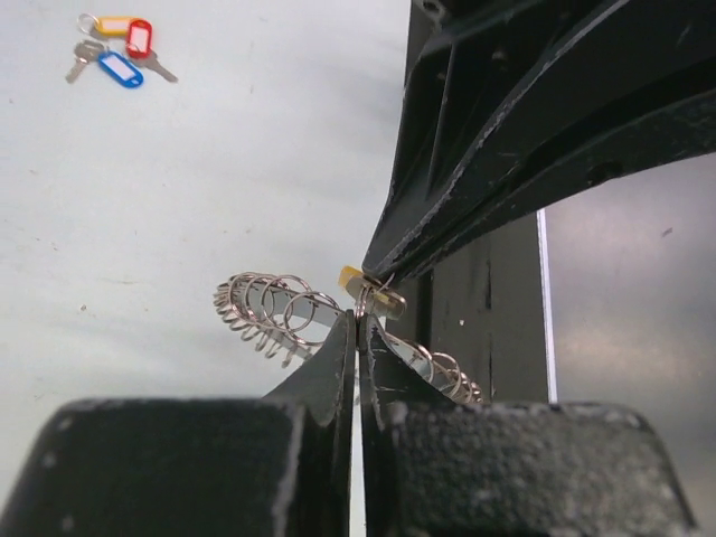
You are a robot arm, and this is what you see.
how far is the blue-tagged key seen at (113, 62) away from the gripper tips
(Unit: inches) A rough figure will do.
Looks like 17 in.
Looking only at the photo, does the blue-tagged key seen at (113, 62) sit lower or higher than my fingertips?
The blue-tagged key seen at (113, 62) is higher in the photo.
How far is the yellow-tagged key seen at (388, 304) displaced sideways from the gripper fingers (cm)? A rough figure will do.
From here, 1 cm to the right.
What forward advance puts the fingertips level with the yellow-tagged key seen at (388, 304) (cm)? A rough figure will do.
Around 1 cm to go.
